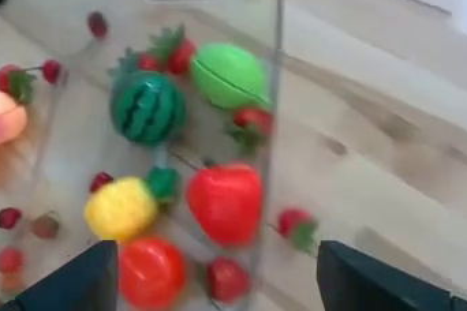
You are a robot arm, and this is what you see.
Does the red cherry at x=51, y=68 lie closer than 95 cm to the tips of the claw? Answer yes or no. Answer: yes
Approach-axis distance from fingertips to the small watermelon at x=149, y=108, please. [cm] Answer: about 25.0 cm
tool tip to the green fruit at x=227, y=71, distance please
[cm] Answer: about 26.4 cm
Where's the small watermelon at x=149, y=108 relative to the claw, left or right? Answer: left
